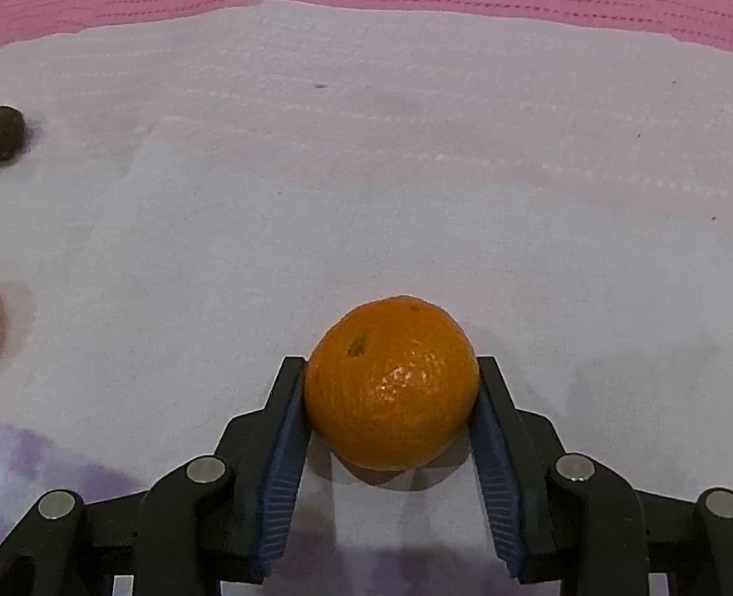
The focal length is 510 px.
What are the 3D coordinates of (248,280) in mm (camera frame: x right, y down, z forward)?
(-36, -5, 153)

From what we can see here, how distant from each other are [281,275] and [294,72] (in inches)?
4.27

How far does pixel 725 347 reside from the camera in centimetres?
12.2

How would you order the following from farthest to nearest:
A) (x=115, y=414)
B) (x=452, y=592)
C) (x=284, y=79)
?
(x=284, y=79) > (x=115, y=414) > (x=452, y=592)

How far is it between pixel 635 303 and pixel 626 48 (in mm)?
147

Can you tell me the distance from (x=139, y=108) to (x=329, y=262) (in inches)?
5.32

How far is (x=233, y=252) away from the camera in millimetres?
159

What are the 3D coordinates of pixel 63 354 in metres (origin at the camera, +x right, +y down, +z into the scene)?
(-0.098, 0.021, 0.144)

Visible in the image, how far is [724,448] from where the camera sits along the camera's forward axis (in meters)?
0.108

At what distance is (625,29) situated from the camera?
8.41 inches

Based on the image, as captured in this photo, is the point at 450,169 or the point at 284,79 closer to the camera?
the point at 450,169

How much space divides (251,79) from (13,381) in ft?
0.522

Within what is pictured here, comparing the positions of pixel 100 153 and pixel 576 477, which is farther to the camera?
pixel 100 153

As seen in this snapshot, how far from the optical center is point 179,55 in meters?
0.233

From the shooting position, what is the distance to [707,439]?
110 mm

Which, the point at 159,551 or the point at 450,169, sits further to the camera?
the point at 450,169

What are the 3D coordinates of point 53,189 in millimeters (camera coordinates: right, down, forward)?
(-136, -43, 188)

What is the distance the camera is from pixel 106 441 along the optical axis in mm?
128

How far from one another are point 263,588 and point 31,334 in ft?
0.375

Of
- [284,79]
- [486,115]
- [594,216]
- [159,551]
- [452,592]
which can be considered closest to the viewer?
[159,551]

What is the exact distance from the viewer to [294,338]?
0.462ft

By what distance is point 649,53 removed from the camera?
20.0 cm

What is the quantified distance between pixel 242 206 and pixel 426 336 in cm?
9.2
